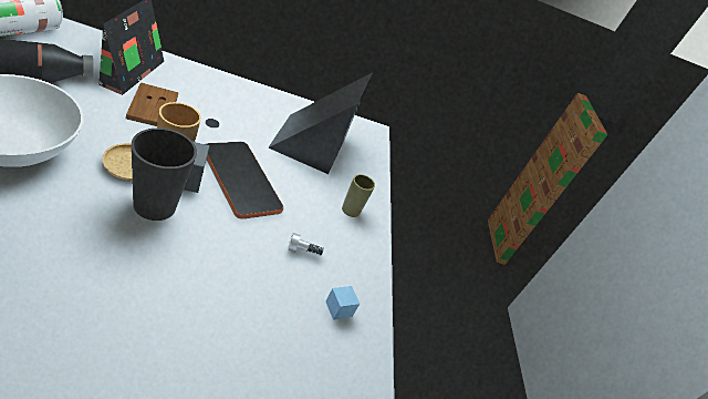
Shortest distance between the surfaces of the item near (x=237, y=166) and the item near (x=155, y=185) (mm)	65
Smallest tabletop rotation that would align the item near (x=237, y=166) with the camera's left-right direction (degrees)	60
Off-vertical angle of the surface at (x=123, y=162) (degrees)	90
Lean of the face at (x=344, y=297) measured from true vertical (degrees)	89
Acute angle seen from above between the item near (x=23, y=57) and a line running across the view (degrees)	24
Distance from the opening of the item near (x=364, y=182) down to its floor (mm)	48
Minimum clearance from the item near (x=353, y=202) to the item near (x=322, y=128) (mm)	61
